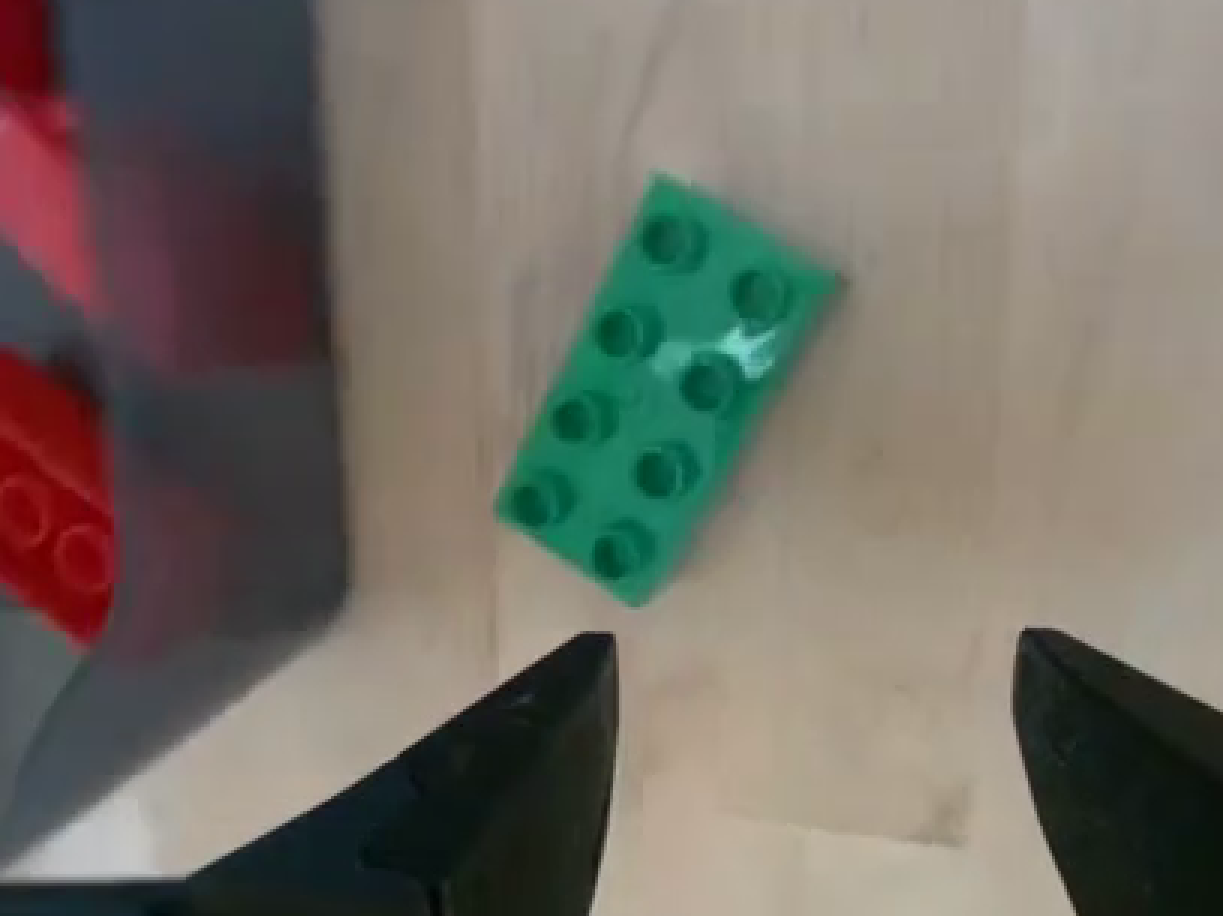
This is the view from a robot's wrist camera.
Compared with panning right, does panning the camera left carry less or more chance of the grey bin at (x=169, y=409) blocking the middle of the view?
More.
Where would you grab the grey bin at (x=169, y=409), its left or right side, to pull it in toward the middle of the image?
Right.
